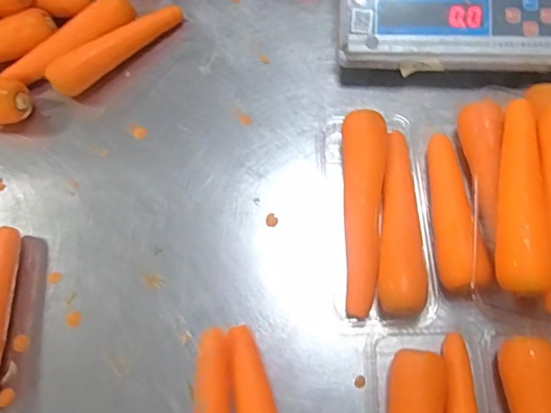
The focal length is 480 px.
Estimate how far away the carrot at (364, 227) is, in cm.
50.9
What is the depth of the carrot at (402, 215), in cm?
50.6
